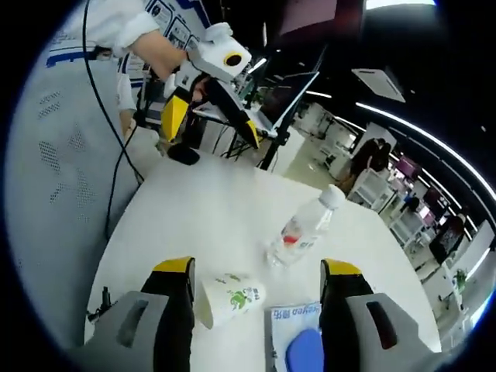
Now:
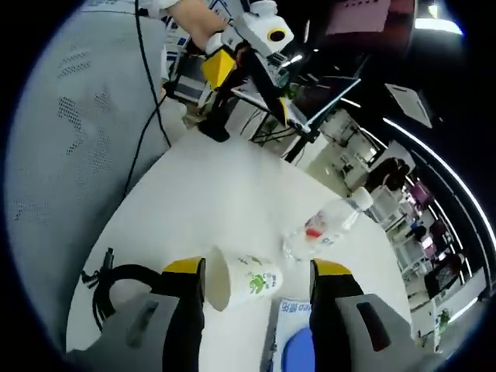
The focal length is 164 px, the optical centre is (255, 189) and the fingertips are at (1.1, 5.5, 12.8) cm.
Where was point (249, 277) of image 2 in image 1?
[229, 295]
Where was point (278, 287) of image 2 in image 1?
[263, 298]
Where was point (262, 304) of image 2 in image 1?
[252, 316]
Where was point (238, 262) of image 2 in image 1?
[215, 282]
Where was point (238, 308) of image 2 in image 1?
[224, 324]
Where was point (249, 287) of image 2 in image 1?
[231, 304]
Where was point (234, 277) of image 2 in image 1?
[213, 298]
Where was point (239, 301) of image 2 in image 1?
[223, 318]
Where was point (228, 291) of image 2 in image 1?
[210, 311]
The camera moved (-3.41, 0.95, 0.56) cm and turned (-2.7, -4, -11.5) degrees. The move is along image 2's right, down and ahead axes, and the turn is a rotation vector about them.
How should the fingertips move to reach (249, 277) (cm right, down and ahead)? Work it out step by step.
Same point in image 1: (229, 295)
Lens distortion: too large to triangulate
Depth ≈ 15.4 cm
Right of the camera ≈ -0.7 cm
Down from the camera ≈ 9.3 cm
From the fingertips = (right, down, depth) - fingertips = (-0.7, 9.3, 15.4) - (1.1, 5.5, 12.8) = (-1.8, 3.8, 2.6) cm
Between the fingers? no
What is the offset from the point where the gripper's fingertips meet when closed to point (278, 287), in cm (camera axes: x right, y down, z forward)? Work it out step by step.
Same point in image 1: (263, 298)
Lens distortion: too large to triangulate
Depth ≈ 17.9 cm
Right of the camera ≈ 2.9 cm
Down from the camera ≈ 12.4 cm
From the fingertips = (right, down, depth) - fingertips = (2.9, 12.4, 17.9) - (1.1, 5.5, 12.8) = (1.8, 6.9, 5.1) cm
Between the fingers? no
